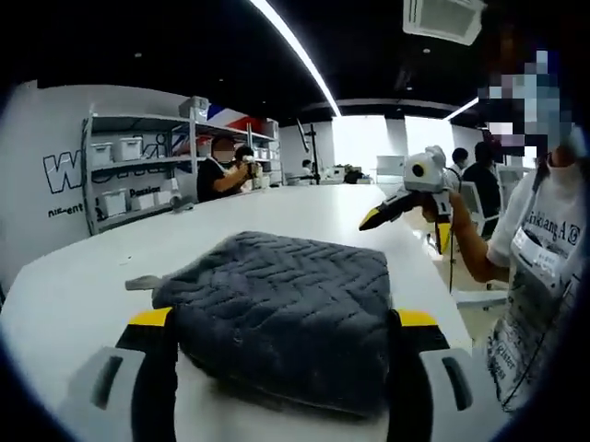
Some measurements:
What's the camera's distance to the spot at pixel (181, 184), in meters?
Around 1.63 m
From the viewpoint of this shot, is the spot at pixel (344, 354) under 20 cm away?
Yes
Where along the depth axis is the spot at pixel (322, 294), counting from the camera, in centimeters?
Around 12 cm
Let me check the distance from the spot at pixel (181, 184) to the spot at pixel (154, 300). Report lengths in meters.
Around 1.82 m
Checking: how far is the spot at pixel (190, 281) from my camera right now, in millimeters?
Around 139 mm
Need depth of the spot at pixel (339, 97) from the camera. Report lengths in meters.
Around 4.44 m
